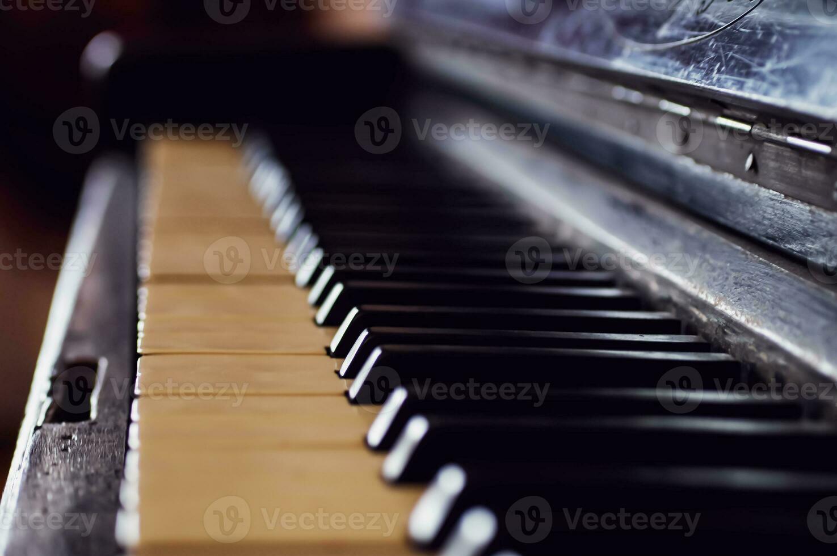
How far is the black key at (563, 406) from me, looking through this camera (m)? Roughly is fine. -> 0.31 metres
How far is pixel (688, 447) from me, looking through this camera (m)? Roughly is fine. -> 0.29 metres
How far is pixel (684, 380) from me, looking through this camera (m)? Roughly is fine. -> 0.33 metres
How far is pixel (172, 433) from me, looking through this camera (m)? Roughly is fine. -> 0.31 metres
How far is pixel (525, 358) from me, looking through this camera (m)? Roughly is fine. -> 0.34 metres
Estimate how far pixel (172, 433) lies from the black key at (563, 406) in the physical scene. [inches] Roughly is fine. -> 3 inches
